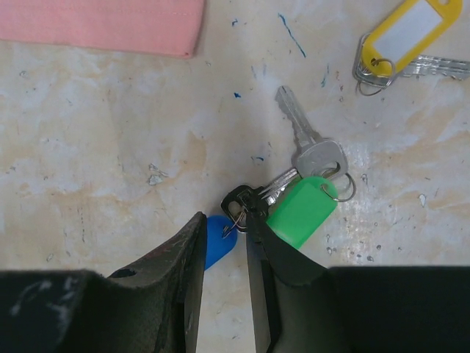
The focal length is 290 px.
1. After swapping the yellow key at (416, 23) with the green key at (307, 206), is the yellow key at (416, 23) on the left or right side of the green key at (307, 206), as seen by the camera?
left
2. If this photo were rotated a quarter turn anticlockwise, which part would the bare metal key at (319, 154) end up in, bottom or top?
top
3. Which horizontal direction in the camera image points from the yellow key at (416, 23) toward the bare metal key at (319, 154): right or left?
left
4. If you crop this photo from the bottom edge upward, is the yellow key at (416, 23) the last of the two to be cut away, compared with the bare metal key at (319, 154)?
yes
